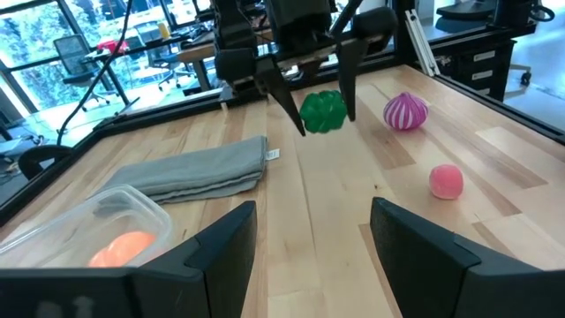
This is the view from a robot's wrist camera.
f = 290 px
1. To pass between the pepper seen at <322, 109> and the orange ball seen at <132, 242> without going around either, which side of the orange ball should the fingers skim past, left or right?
right
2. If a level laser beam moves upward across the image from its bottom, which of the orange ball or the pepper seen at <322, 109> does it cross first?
the orange ball
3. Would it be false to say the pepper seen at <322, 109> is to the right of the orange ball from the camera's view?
no
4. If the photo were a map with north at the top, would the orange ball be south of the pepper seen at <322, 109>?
yes
